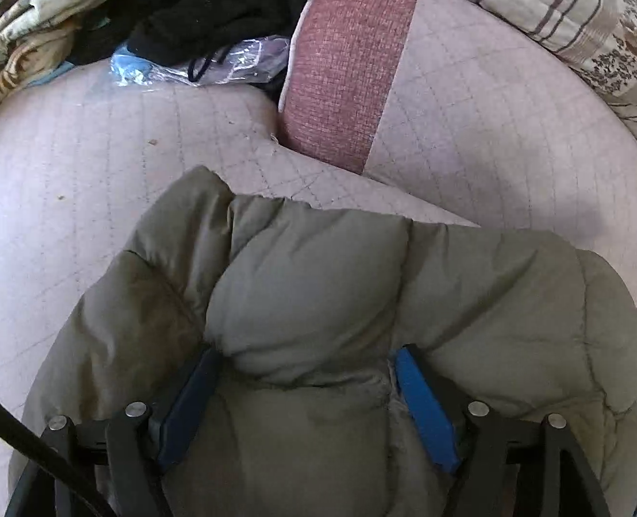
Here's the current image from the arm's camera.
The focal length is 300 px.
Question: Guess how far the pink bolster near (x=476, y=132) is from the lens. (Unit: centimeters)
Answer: 21.9 centimeters, roughly.

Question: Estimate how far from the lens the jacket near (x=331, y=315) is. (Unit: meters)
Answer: About 0.108 meters.

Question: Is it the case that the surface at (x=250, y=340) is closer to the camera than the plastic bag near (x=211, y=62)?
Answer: yes

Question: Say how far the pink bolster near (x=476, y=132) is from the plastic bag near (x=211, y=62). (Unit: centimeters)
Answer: That's roughly 28.6 centimeters.

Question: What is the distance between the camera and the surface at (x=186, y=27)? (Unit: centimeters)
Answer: Somewhere near 23.5 centimeters.

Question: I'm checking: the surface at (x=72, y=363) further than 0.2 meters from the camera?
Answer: no

